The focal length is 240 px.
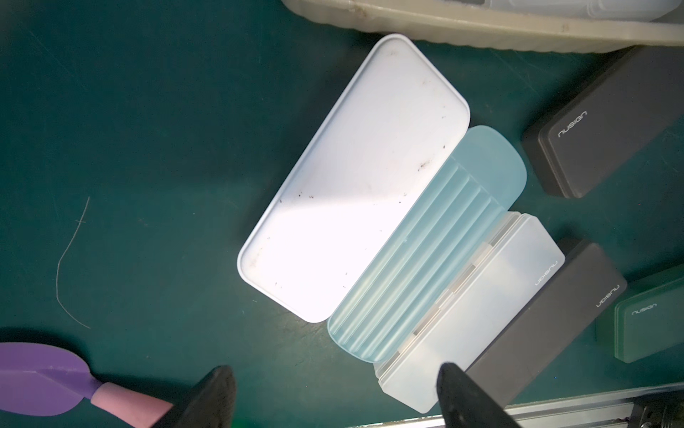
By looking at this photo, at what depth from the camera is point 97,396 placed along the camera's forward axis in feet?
0.669

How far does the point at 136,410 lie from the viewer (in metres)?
0.207

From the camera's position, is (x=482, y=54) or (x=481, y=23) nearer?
(x=481, y=23)

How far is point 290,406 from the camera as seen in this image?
0.819 ft

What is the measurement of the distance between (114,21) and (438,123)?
0.230 m

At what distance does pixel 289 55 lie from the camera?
17.6 cm

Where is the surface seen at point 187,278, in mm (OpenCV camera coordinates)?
(-129, 45, 205)

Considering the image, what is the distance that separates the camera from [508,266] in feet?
0.705

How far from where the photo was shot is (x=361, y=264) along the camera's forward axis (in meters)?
0.193

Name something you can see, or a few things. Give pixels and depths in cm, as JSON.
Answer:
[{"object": "white case", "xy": [351, 177], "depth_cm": 17.6}]

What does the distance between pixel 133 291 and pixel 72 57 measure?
0.539ft

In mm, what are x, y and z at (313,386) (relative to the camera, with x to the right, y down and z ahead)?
(-26, 157, 247)

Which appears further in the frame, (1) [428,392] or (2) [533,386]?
(2) [533,386]

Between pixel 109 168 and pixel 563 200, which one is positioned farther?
pixel 563 200

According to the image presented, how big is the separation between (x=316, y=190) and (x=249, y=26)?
0.386 ft

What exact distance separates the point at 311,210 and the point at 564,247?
252 millimetres

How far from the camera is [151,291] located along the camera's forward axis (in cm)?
20.4

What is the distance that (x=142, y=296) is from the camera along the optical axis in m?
0.204
